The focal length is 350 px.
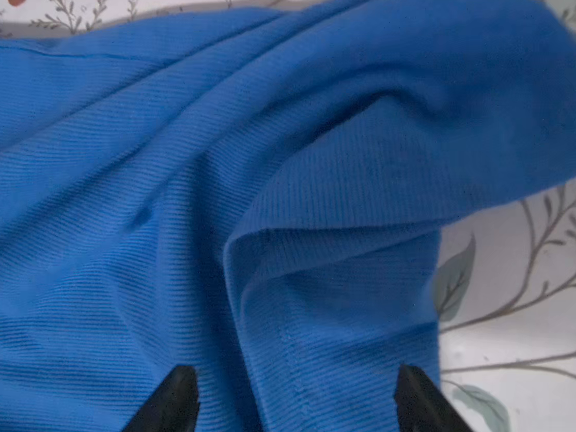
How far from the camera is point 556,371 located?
0.13m

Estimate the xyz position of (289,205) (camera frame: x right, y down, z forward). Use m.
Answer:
(0.000, -0.004, 0.107)

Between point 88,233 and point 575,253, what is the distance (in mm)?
183

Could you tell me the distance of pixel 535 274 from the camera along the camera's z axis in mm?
126

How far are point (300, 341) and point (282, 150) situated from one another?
0.07 m

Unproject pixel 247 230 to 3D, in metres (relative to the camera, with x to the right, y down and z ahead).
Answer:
(-0.012, 0.004, 0.109)

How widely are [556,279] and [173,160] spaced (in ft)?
0.47

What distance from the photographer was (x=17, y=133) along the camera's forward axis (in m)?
0.15

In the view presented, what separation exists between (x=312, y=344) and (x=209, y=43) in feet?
0.37

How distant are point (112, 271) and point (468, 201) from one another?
0.14m

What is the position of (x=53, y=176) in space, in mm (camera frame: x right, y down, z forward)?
(-89, -15, 134)

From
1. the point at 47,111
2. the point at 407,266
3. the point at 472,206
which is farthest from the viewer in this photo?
the point at 47,111

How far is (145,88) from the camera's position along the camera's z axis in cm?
12.5

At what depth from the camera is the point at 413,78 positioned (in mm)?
115

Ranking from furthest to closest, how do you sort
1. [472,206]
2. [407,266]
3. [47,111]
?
[47,111], [407,266], [472,206]

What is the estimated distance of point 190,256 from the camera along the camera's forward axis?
128 millimetres

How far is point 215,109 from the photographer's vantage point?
0.389ft

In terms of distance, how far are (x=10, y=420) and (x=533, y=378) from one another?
0.22 meters

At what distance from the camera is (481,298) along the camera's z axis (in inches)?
5.12

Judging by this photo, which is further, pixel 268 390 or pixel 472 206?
pixel 268 390

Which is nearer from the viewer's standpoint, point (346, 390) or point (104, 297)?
point (346, 390)

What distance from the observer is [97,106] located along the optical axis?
0.13 m

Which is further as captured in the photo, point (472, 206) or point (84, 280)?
point (84, 280)
